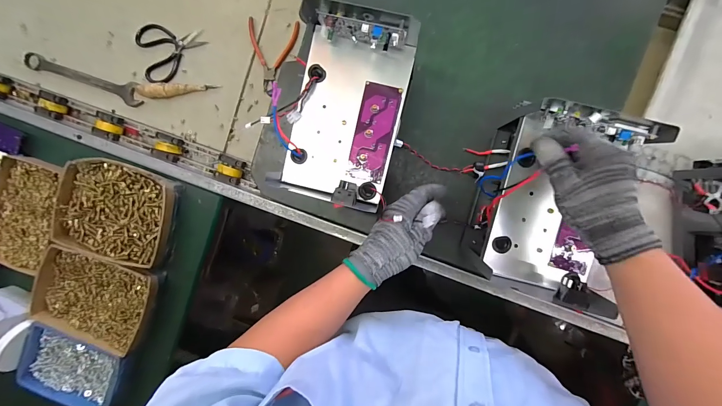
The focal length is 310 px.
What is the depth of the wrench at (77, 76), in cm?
71.3
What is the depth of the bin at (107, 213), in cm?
60.8
